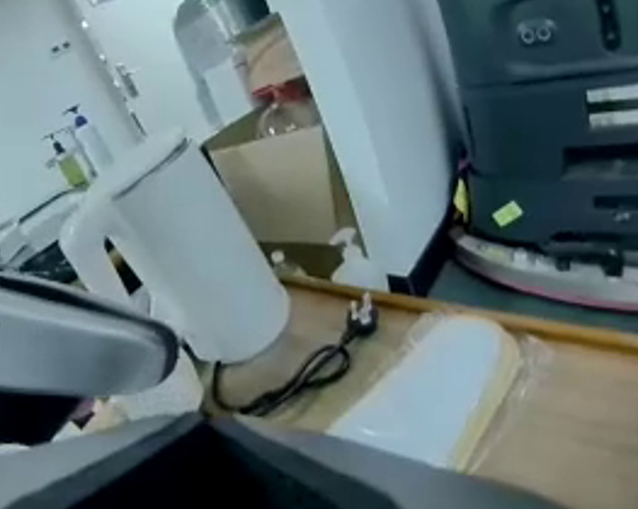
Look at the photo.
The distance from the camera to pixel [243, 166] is 90.9 cm.
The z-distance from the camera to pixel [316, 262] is 87.0 cm.
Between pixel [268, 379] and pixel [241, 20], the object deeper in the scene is pixel [241, 20].
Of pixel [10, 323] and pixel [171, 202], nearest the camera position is pixel [10, 323].
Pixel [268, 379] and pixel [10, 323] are 33.1 cm apart.
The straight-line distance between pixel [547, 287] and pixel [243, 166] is 73.8 cm.
